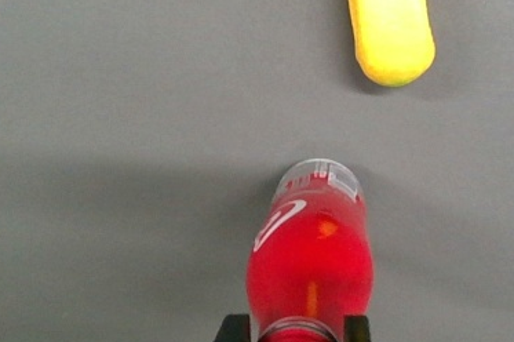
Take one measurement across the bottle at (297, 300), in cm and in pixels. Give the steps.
Actual size ≈ 4.1 cm
Edge pixels: (250, 300), (368, 300)
Apparent size = 368 − 250 = 118 px
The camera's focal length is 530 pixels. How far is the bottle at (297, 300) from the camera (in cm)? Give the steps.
Depth = focal length × actual size ÷ apparent size = 530 × 4.1 ÷ 118 = 18.4 cm
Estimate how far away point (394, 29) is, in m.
0.263
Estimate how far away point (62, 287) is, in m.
0.353
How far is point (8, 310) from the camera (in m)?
0.358
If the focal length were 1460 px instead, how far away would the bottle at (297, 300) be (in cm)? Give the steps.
Depth = focal length × actual size ÷ apparent size = 1460 × 4.1 ÷ 118 = 50.7 cm
